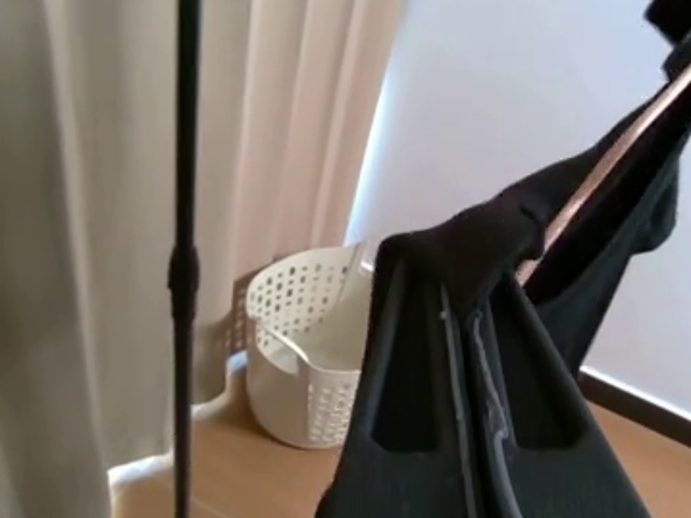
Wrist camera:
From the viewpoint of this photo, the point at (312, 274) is 1.49 metres away.
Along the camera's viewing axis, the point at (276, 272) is 1.40 metres out.
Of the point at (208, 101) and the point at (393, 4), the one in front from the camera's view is the point at (208, 101).
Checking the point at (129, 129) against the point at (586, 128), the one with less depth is the point at (129, 129).
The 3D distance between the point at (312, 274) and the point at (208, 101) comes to 0.66 metres.
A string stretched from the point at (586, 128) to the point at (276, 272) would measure 0.75 metres.
